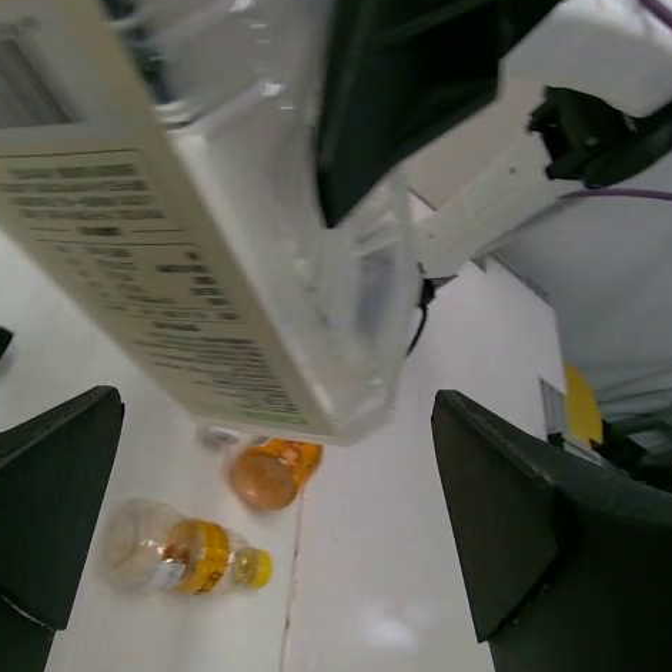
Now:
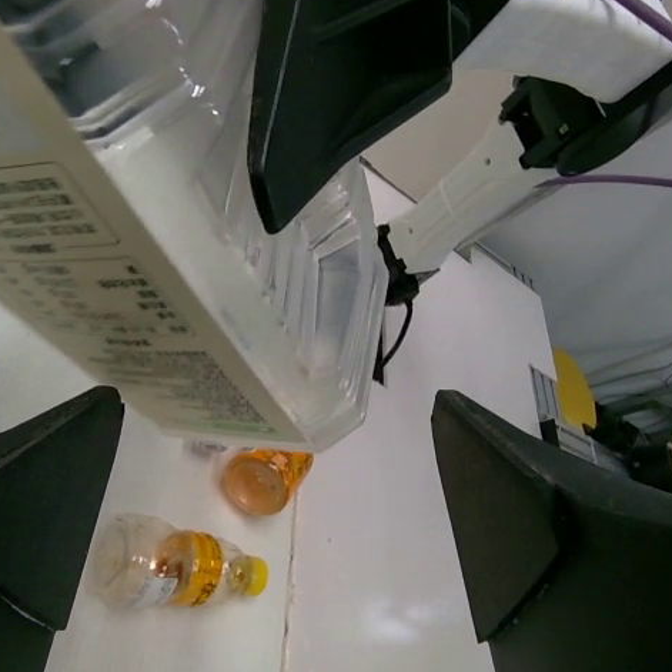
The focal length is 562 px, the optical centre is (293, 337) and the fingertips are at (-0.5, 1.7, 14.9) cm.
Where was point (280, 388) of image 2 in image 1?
[317, 381]
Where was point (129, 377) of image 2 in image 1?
[169, 361]
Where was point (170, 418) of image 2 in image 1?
[202, 405]
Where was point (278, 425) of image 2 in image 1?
[310, 417]
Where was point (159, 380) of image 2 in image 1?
[198, 365]
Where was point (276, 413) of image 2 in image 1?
[310, 404]
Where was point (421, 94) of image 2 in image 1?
[467, 103]
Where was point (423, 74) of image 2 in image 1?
[469, 84]
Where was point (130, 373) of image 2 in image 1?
[171, 357]
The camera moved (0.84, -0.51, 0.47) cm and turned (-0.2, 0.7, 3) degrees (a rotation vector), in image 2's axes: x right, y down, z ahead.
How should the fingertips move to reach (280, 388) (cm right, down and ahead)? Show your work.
Same point in image 1: (317, 381)
Lens distortion: small
Without the rotation = (317, 381) rotated by (0.2, -0.7, -3) degrees = (312, 378)
Shift in x = 312 - 280 = 32 px
Pixels from centre = 312 - 293 = 19 px
Depth = (focal length × move right - pixels from centre × move ahead) / shift = (562 × 0.84 - 19 × 0.47) / 32 = (472.08 - 8.93) / 32 = 463.15 / 32 = 14.5 cm
Right of the camera = (x - centre x) × depth / focal length = (280 - 293) × 14.5 / 562 = -0.3 cm
Down from the camera = (y - centre y) × depth / focal length = (388 - 337) × 14.5 / 562 = 1.3 cm
Offset = (right, down, depth) - fingertips = (-0.3, 1.3, 14.5) - (-0.5, 1.7, 14.9) = (0.2, -0.4, -0.4) cm
Would closing now pinch that exact spot? yes
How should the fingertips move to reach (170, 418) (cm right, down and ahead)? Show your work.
Same point in image 1: (202, 405)
Lens distortion: small
Without the rotation = (202, 405) rotated by (0.2, -0.7, -3) degrees = (199, 408)
Shift in x = 199 - 170 = 29 px
Pixels from centre = 199 - 293 = -94 px
Depth = (focal length × move right - pixels from centre × move ahead) / shift = (562 × 0.84 - (-94) × 0.47) / 29 = (472.08 - (-44.18)) / 29 = 516.26 / 29 = 17.8 cm
Right of the camera = (x - centre x) × depth / focal length = (170 - 293) × 17.8 / 562 = -3.9 cm
Down from the camera = (y - centre y) × depth / focal length = (418 - 337) × 17.8 / 562 = 2.6 cm
Offset = (right, down, depth) - fingertips = (-3.9, 2.6, 17.8) - (-0.5, 1.7, 14.9) = (-3.4, 0.9, 2.9) cm
Would closing now pinch that exact spot? no
